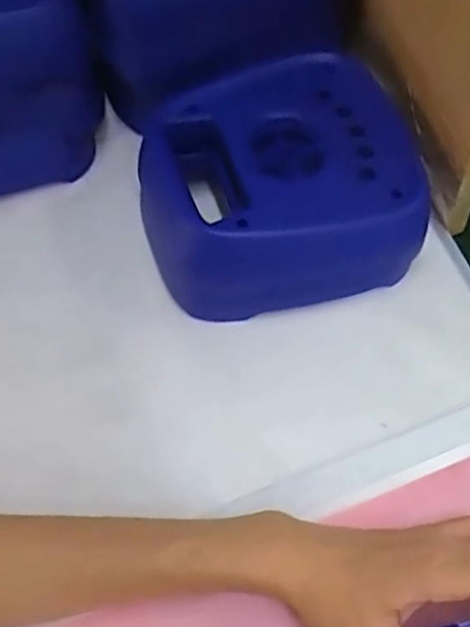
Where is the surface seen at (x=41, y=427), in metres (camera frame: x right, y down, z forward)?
(-0.131, 0.080, 0.415)

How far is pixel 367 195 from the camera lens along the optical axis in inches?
15.24

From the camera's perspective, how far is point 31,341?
440 millimetres

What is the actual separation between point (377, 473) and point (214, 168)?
9.64 inches

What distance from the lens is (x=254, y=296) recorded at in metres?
0.406

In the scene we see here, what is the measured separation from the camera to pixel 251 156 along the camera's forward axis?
0.409 metres

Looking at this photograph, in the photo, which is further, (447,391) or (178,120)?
(178,120)

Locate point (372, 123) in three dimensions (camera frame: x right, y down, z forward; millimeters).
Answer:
(92, -120, 421)

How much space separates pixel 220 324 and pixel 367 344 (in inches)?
4.03

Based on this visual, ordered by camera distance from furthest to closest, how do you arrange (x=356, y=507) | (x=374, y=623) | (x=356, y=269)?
(x=356, y=269) → (x=356, y=507) → (x=374, y=623)

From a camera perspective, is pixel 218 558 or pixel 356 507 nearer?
pixel 218 558

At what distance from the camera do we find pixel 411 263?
0.418 m

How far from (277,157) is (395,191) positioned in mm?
80

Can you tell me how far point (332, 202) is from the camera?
38.6cm

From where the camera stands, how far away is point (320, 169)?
40.4 cm

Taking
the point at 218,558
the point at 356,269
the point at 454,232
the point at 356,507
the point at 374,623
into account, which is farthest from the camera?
the point at 454,232

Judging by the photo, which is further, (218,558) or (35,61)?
(35,61)

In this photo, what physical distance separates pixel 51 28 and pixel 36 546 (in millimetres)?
314

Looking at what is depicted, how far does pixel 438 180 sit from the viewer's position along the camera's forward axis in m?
0.415

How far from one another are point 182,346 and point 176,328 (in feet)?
0.046

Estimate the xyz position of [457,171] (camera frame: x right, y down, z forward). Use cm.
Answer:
(14.2, -8.6, 39.2)

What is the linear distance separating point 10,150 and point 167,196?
0.114 metres

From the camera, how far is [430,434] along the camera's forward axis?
0.365m
